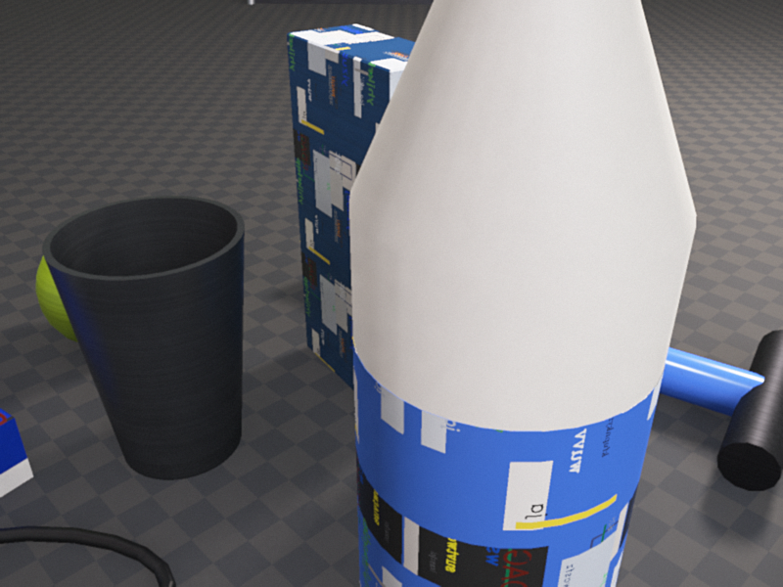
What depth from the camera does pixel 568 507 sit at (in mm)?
168

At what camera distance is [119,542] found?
1.022 feet

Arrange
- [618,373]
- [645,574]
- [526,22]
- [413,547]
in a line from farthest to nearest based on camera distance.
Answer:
[645,574] → [413,547] → [618,373] → [526,22]

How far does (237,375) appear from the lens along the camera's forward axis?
0.348 meters

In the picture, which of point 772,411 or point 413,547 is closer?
point 413,547

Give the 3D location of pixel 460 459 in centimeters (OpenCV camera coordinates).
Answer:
(1.5, 3.6, 16.2)

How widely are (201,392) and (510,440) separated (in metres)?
0.204

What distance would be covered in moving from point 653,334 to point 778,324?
14.47 inches

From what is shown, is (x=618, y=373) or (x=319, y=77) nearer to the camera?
(x=618, y=373)

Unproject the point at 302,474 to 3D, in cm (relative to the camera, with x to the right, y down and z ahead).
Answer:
(-4.2, 8.5, 35.5)

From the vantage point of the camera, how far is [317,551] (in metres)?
0.316

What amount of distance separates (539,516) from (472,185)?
78mm

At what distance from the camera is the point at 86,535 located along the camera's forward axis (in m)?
0.315

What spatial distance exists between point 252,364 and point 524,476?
292 mm

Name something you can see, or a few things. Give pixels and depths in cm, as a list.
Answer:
- cup (159, 325): 29.9 cm

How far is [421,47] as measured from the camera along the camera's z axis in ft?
0.484

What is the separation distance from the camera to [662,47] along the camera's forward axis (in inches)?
45.46

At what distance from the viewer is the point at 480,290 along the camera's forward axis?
0.459 ft
